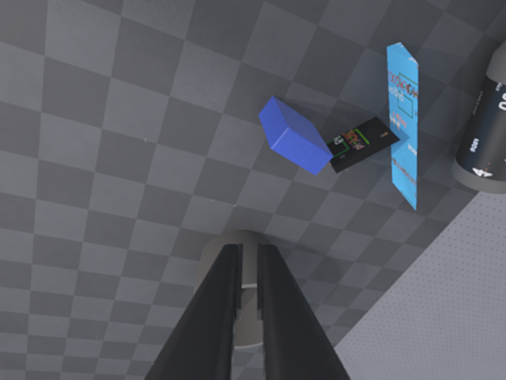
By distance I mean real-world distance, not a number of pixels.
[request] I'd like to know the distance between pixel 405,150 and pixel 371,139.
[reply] Approx. 3.9 centimetres
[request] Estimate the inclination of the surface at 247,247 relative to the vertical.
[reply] Approx. 9°
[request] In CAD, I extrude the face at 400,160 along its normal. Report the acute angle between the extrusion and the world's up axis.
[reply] Approx. 90°
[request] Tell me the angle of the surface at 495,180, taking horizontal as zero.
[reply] Approx. 29°
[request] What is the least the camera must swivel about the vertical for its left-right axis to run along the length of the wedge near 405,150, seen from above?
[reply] Approx. 73°
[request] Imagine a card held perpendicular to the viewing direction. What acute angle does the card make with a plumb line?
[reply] Approx. 53°
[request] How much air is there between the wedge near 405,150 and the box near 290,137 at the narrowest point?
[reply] Approx. 7.5 centimetres
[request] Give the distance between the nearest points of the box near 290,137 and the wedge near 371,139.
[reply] Approx. 2.6 centimetres
